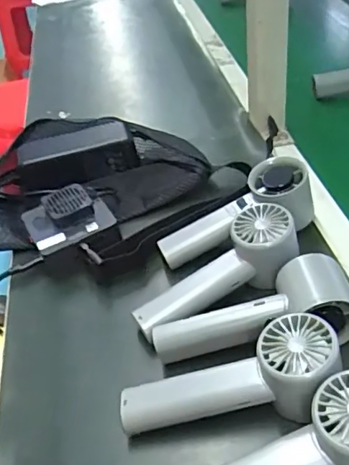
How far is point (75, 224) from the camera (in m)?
0.493
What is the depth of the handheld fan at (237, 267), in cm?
44.6
